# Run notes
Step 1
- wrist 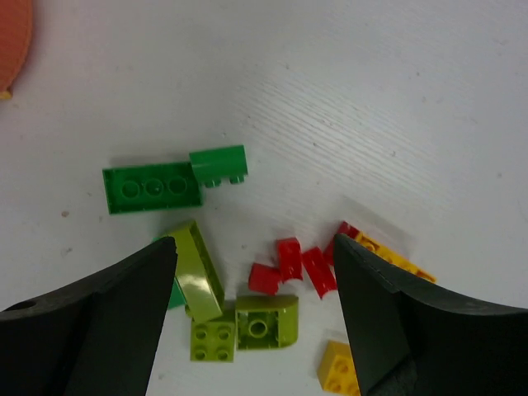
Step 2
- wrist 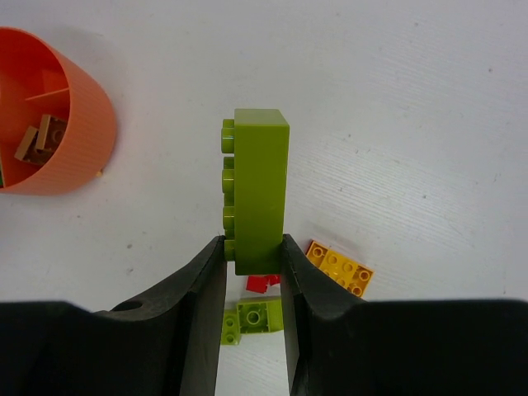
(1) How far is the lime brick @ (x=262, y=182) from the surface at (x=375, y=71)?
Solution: I get 11.6 inches.
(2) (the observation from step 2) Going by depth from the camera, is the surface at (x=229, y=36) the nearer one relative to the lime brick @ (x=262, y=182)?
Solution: nope
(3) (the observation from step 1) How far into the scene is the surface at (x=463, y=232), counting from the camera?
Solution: Estimated at 10.0 inches.
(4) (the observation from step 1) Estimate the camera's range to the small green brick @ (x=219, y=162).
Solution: Somewhere near 7.4 inches.
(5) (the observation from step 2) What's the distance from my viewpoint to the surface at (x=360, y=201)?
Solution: It's roughly 13.6 inches from the lens.
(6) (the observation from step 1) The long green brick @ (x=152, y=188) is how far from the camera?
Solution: The camera is 8.8 inches from the long green brick @ (x=152, y=188).
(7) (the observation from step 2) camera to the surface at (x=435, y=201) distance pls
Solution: I'd say 13.4 inches.
